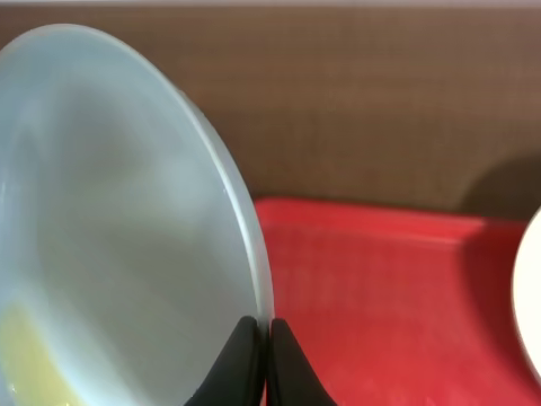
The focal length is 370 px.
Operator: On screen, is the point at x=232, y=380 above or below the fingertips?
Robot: below
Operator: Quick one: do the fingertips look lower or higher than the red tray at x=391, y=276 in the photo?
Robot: lower
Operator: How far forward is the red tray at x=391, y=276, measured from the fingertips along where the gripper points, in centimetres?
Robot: approximately 15.1 centimetres
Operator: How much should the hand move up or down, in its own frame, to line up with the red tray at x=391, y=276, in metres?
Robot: 0.091 metres down
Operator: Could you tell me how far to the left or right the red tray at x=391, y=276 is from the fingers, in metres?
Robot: 0.095 metres to the right
